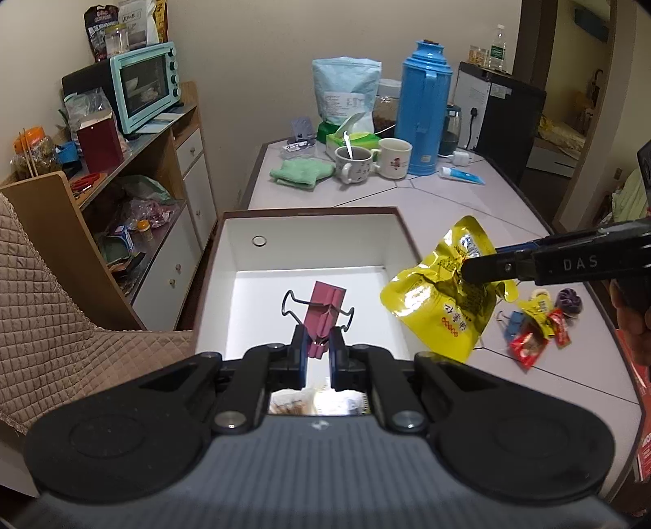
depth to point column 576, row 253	11.6 cm
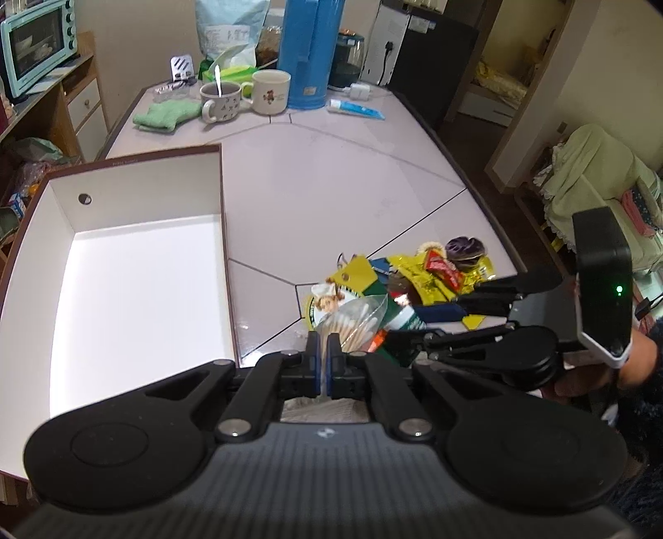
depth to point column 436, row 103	103.1 cm
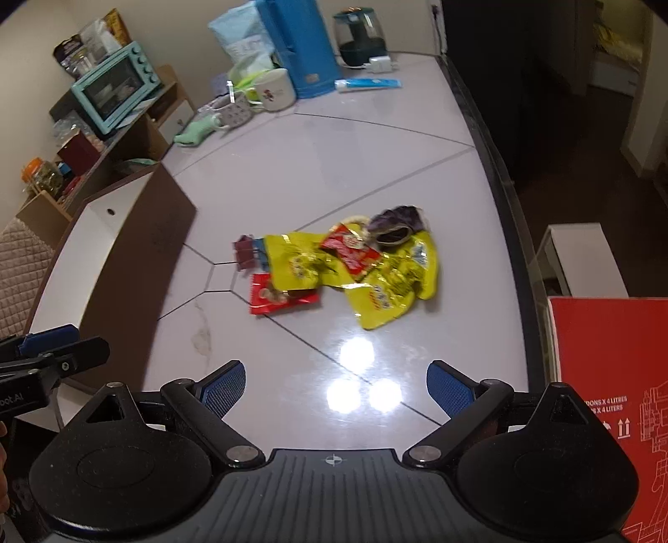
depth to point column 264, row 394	30.7 cm
